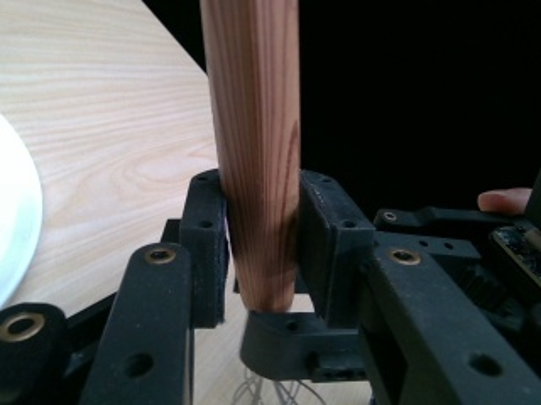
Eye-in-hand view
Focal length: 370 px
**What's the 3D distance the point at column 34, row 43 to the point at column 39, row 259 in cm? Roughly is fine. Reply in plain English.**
About 21 centimeters apart.

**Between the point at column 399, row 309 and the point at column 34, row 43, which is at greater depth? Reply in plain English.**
The point at column 34, row 43 is the farther one.

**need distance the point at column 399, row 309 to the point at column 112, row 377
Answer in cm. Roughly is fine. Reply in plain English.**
About 5 centimeters, straight-line.

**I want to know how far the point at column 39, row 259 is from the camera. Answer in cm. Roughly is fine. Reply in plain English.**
19 centimeters, roughly.

